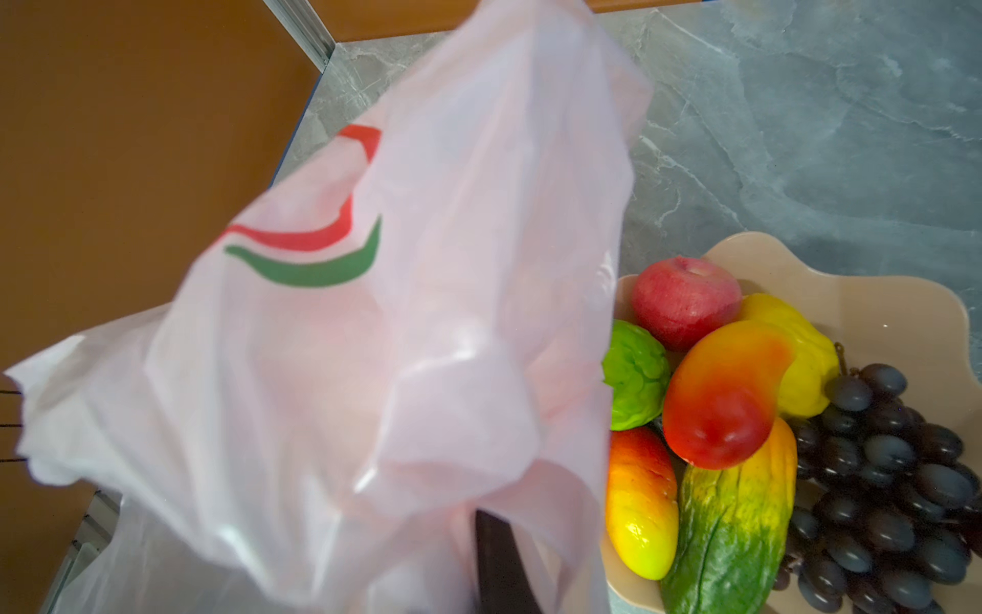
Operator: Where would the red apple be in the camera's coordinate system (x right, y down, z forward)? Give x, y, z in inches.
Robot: (5.0, 0.1, 8.3)
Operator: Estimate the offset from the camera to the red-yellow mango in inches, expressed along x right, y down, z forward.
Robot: (4.9, 1.8, 6.8)
